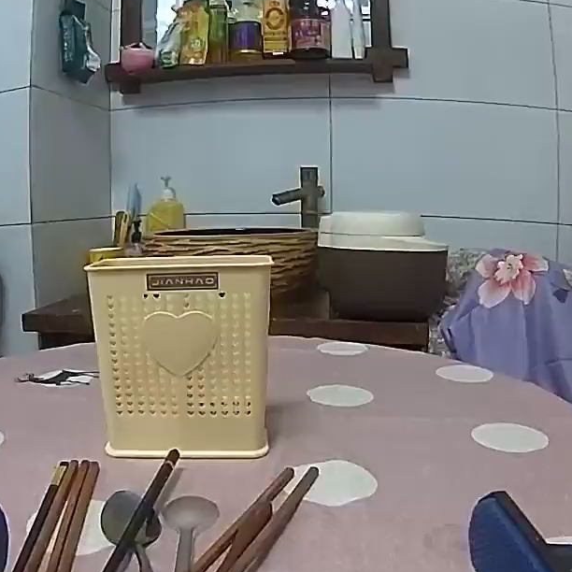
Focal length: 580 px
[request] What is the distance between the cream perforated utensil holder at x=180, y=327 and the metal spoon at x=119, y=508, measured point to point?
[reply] The distance of the cream perforated utensil holder at x=180, y=327 from the metal spoon at x=119, y=508 is about 145 millimetres.
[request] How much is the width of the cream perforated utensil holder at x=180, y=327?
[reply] The width across the cream perforated utensil holder at x=180, y=327 works out to 132 millimetres.
